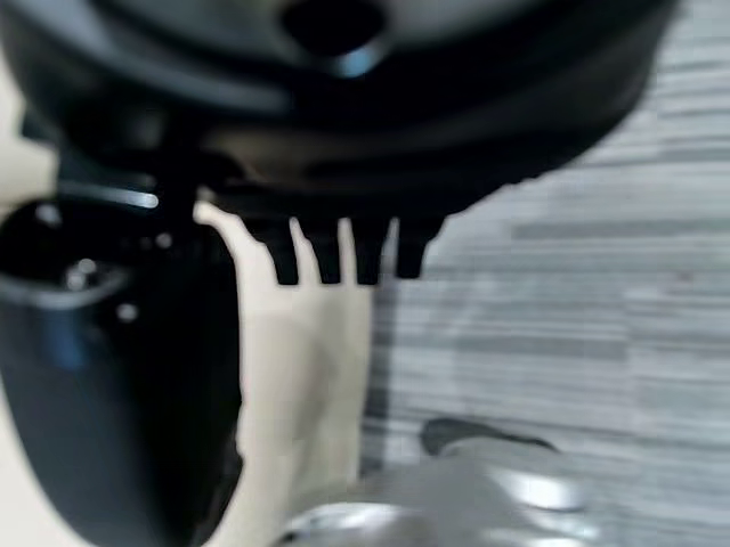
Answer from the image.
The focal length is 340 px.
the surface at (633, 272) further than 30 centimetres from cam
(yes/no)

Yes.

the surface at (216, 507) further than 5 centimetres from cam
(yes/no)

Yes.

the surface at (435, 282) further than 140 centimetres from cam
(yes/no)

No.

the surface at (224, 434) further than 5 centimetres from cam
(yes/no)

Yes.

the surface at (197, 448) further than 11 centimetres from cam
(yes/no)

No.

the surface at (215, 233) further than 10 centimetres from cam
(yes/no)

No.

